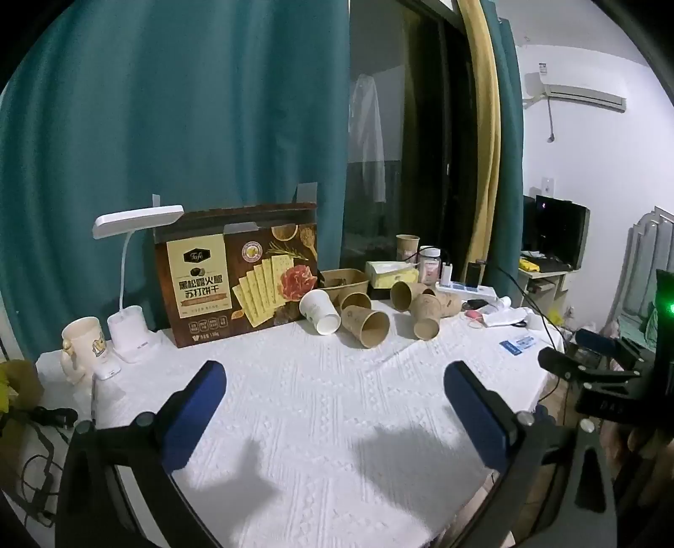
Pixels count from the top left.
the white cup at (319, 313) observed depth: 20.4 inches
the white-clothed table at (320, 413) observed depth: 13.1 inches
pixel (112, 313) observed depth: 16.7 inches
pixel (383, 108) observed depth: 49.5 inches
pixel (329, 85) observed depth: 18.3 inches
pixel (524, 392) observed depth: 13.1 inches
